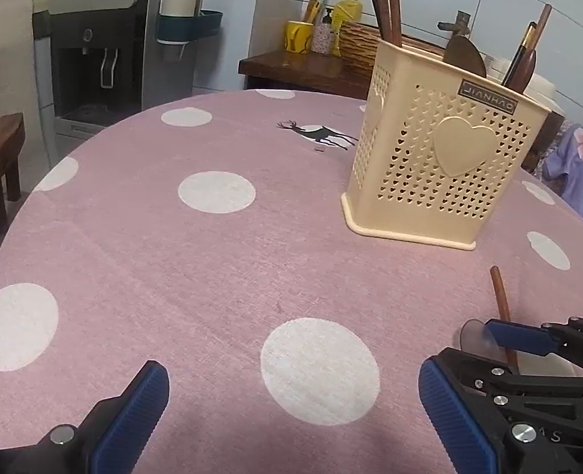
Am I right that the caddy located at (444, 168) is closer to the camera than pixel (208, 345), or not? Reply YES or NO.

NO

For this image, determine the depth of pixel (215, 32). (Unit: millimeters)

768 mm

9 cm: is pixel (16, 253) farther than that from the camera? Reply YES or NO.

YES

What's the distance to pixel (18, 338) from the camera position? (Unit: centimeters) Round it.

16 cm

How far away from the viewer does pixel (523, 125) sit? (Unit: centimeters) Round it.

22 cm

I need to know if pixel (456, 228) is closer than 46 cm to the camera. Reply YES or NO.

YES

